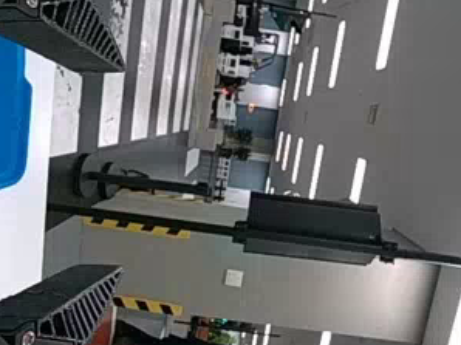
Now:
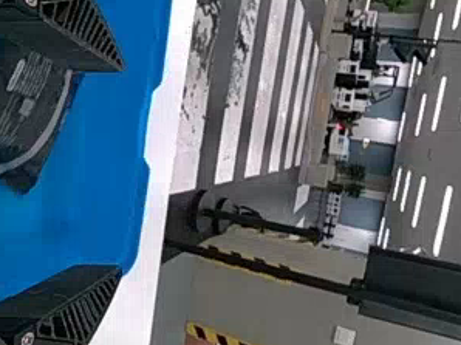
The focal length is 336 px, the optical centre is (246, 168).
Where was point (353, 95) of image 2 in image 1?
[238, 60]
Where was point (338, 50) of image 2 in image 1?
[222, 14]
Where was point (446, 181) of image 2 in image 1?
[318, 140]
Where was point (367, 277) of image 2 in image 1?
[249, 218]
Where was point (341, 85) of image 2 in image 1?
[226, 51]
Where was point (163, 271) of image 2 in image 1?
[48, 237]
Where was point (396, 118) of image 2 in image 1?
[278, 84]
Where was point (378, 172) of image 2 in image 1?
[263, 136]
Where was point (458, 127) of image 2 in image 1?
[327, 92]
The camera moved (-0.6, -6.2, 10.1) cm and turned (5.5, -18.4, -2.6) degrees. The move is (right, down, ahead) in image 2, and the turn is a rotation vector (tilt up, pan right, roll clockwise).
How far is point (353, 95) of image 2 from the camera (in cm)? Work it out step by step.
In image 1: (238, 60)
Lens distortion: small
Corrected for the turn = (238, 60) rotated by (-5.5, 18.4, 2.6) degrees = (352, 93)
Parallax in y = 93 - 95 = -2 px, too small to triangulate
Depth by eye ≈ 911.5 cm
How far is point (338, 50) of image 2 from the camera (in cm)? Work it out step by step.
In image 1: (222, 14)
Lens distortion: small
Corrected for the turn = (222, 14) rotated by (-5.5, 18.4, 2.6) degrees = (337, 49)
Parallax in x = 337 - 338 = -1 px, too small to triangulate
Depth by eye ≈ 645.9 cm
